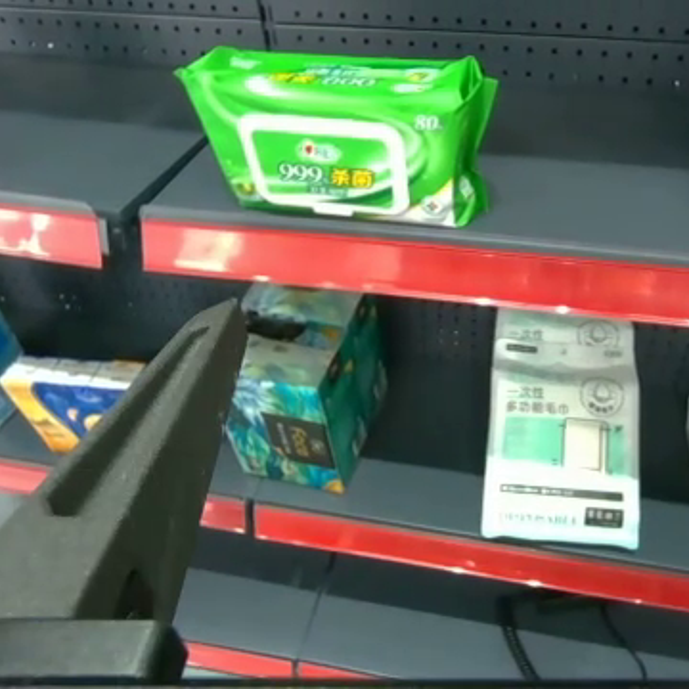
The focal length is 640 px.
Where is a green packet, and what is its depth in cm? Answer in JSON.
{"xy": [343, 134], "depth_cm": 39.1}
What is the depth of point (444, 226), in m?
0.440
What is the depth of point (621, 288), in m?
0.420
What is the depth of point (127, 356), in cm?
83.7
